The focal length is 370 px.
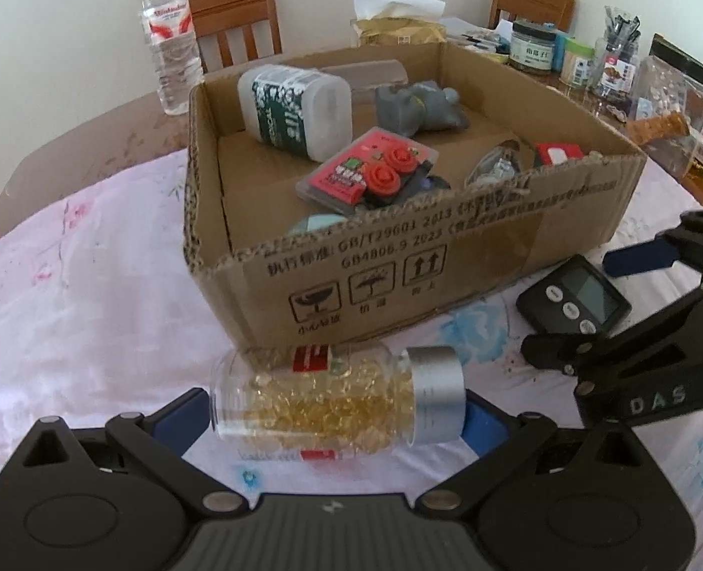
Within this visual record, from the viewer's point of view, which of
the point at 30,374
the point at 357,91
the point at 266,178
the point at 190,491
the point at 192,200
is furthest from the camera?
the point at 357,91

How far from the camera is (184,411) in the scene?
107mm

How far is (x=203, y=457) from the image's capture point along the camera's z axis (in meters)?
0.145

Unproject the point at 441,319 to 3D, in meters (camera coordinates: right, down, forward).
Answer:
(0.047, 0.017, 0.188)

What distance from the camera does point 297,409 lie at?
0.120 metres

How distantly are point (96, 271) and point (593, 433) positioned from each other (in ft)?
0.942

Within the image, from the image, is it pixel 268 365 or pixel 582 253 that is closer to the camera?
pixel 268 365

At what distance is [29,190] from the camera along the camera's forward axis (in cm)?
33.7

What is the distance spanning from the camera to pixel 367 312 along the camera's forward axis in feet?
0.535

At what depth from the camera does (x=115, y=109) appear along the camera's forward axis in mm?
465

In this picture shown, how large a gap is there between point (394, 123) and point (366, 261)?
16.8 centimetres

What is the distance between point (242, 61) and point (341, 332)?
3.795 ft

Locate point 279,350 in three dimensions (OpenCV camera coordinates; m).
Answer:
(-0.027, 0.025, 0.137)

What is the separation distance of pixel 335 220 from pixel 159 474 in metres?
0.148

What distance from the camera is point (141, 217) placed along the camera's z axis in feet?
0.840

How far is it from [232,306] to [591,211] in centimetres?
18.8

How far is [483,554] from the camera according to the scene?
4.4 cm

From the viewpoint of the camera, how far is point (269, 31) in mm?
954

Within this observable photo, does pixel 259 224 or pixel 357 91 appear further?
pixel 357 91

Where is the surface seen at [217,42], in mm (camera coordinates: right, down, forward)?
(-401, -758, 918)

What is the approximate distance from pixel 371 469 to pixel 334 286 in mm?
78

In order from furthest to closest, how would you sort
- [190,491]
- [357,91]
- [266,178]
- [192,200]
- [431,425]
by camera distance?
1. [357,91]
2. [266,178]
3. [192,200]
4. [431,425]
5. [190,491]
